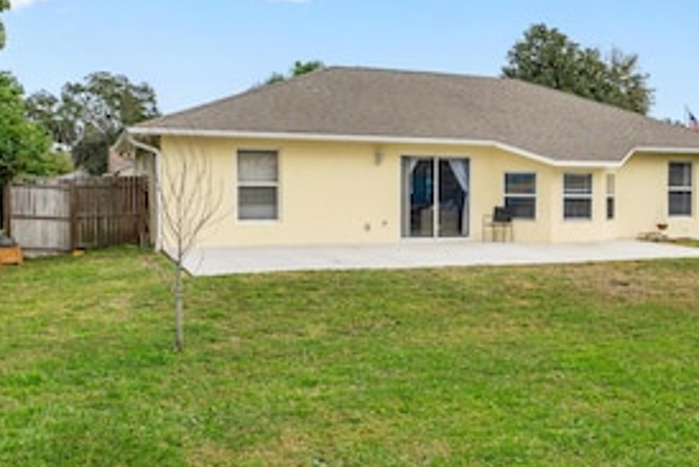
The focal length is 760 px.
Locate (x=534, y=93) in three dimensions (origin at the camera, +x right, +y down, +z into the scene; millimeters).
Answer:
(5285, -3966, 20750)

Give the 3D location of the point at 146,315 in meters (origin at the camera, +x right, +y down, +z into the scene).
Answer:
(-2.17, 0.90, 8.74)

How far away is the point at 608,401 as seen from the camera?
515 centimetres

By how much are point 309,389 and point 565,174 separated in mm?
12207

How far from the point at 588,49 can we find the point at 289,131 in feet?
79.0

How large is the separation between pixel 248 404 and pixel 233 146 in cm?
1035

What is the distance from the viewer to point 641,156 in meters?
17.5

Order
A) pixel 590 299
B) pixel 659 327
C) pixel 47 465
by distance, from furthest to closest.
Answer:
pixel 590 299, pixel 659 327, pixel 47 465

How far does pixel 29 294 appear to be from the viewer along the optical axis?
10863mm

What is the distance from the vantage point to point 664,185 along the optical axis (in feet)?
58.5

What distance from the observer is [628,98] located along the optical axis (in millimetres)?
36487

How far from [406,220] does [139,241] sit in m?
5.94

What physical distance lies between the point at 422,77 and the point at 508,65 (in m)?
17.5

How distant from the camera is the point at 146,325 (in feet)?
26.8

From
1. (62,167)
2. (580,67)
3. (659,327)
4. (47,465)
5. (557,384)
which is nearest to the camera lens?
(47,465)

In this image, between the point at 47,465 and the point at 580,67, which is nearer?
the point at 47,465

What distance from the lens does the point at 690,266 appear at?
12.2 meters

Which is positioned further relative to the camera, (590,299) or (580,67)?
(580,67)

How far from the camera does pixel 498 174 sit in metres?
16.7

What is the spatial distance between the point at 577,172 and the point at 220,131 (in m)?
7.80

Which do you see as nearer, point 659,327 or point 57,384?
point 57,384

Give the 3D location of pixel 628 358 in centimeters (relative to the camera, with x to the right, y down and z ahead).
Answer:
(244, 108, 630)

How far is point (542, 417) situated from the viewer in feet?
16.1
